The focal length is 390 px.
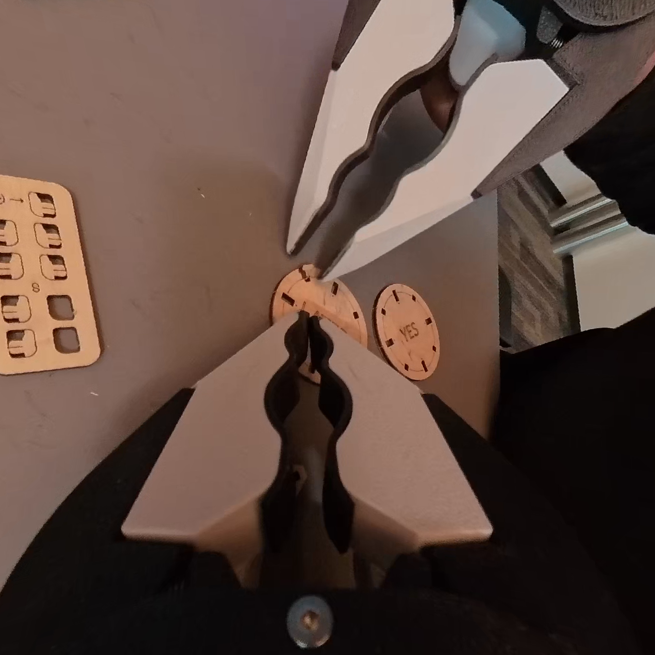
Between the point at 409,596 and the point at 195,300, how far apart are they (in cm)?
11.1

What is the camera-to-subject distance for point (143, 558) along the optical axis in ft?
0.188

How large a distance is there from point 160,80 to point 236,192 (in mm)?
46

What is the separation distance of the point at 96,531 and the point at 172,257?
3.69 inches

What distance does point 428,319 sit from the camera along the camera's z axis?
0.734 ft

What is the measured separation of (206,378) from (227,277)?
5.7cm

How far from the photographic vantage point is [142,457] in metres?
0.075

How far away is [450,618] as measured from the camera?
0.048 metres

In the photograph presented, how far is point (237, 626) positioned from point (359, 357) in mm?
72

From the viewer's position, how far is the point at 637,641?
149 millimetres

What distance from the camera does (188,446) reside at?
7.8 cm

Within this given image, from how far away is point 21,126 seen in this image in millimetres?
114

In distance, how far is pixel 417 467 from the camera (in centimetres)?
7.5

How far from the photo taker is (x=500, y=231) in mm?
2284

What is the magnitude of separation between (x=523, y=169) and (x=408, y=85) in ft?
0.160

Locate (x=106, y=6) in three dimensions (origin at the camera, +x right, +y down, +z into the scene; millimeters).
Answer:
(-78, -112, 144)

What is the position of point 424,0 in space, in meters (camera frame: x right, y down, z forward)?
(0.030, -0.101, 0.131)

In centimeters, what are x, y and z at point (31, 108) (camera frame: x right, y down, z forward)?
(-8.7, -6.4, 11.7)
